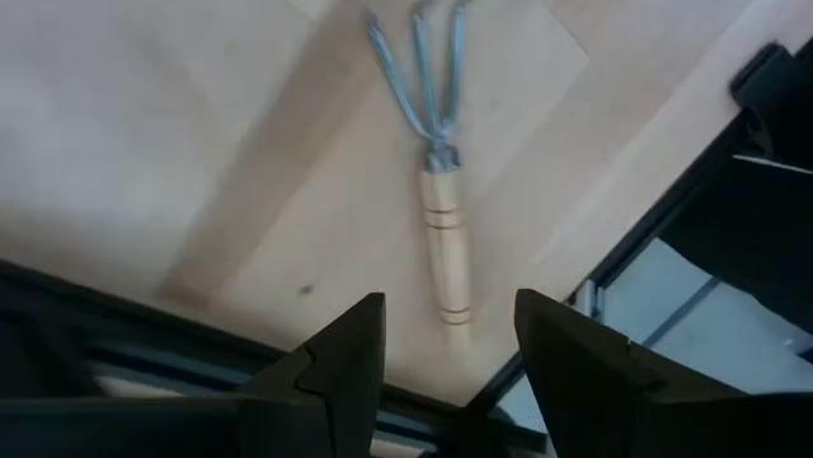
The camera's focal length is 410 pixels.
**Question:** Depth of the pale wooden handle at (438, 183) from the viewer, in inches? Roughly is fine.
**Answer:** 7 in

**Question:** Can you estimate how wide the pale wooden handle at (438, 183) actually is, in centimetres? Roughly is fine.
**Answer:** 2 cm

